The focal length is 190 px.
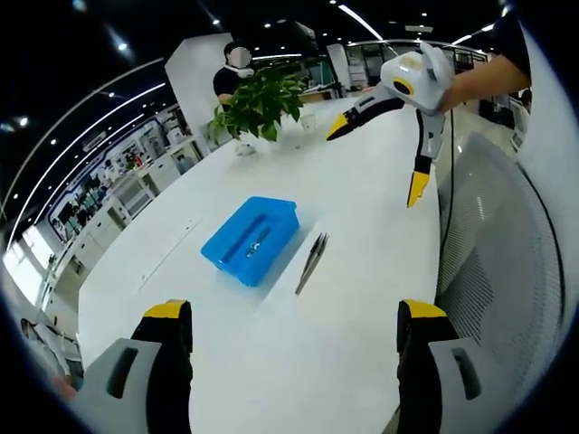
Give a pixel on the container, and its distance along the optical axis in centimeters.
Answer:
[252,239], 37.9 centimeters

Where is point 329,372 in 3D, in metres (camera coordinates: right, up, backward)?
(0.044, -0.184, -0.167)

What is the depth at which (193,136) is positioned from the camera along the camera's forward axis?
267.9 cm

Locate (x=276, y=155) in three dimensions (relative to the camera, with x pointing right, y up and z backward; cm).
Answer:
(-6.2, 23.0, -69.3)

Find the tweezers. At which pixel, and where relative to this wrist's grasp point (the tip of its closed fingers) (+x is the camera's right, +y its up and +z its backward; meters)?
(310, 261), offset (0.026, -0.014, -0.186)

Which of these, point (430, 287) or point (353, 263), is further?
point (353, 263)

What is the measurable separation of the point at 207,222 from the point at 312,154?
0.397 m

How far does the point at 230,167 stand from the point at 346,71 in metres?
6.137

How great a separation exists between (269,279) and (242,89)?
681 millimetres

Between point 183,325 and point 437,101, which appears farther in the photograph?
point 437,101

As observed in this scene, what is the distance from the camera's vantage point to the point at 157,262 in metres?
0.413

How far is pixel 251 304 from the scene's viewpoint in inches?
10.62

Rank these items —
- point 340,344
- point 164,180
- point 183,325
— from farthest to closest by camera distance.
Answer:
point 164,180
point 340,344
point 183,325

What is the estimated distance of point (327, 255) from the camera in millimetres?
302

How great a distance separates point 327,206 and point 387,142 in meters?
0.375

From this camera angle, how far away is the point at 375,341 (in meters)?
0.179

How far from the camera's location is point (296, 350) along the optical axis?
199 mm

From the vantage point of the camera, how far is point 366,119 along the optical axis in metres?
0.236

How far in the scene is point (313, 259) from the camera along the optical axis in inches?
11.91
